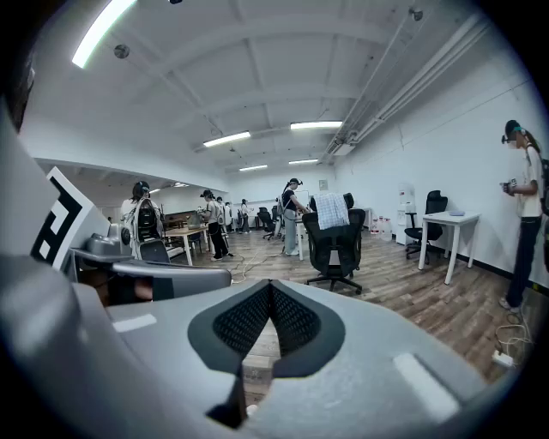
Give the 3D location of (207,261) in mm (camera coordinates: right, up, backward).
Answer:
(-1405, -941, -2502)

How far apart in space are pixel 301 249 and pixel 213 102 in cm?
369.9

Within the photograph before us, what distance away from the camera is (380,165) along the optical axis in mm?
2715

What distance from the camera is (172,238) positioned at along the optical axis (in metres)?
3.783

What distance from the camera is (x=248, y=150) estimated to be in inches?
181.70

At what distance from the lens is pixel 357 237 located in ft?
3.240

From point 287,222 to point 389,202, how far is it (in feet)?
8.680

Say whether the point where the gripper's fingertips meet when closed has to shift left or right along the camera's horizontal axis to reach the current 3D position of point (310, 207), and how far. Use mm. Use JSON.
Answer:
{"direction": "right", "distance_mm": 320}

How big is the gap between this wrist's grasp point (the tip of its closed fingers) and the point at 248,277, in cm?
194.6

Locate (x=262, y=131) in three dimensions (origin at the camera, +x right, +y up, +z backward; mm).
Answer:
(-336, 2565, -3472)

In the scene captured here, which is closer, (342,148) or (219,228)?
(219,228)

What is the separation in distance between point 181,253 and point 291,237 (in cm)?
283.8

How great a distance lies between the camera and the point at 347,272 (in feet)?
3.426

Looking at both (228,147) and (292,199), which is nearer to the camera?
(292,199)

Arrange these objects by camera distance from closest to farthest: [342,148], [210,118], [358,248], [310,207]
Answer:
1. [310,207]
2. [358,248]
3. [210,118]
4. [342,148]

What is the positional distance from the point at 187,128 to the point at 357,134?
15.505ft

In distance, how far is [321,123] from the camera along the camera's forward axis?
2388 mm

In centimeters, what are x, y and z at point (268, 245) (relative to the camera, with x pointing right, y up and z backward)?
(-11.6, -76.6, -339.1)

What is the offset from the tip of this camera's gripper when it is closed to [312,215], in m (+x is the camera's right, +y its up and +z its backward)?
(0.331, 0.064, -0.932)

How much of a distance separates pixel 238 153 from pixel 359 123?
4.348m

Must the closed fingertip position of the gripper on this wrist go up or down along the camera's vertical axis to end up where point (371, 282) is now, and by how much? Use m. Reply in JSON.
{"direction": "down", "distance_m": 0.742}

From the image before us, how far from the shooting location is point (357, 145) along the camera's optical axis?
3595mm

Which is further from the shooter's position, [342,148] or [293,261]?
[342,148]

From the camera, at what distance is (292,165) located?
5674 mm

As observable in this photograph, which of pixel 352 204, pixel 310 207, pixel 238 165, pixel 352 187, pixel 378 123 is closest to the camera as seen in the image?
pixel 352 204

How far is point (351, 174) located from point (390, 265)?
12.828 feet

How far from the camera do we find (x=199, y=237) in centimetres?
322.5
